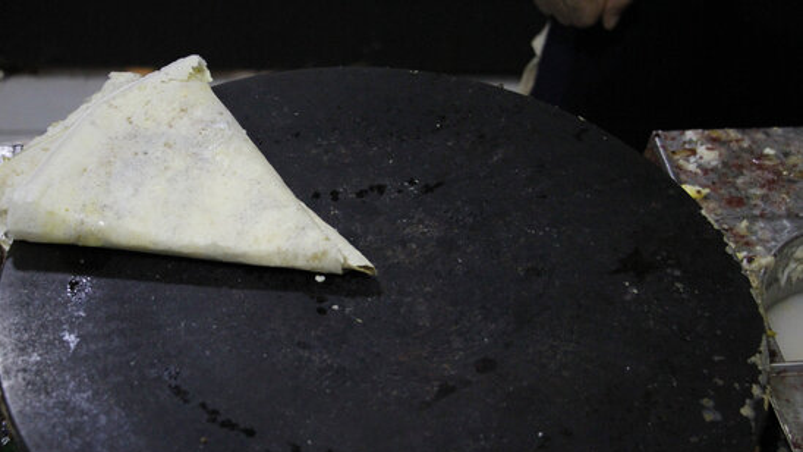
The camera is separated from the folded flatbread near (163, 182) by 29 inches.
